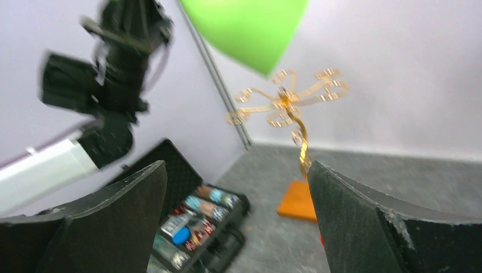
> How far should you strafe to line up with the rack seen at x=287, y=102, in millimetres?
Right 97 mm.
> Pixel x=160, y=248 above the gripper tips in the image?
No.
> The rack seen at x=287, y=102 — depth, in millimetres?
494 mm.
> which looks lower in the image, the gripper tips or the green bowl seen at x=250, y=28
The gripper tips.
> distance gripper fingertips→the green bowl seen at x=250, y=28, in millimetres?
111 mm.
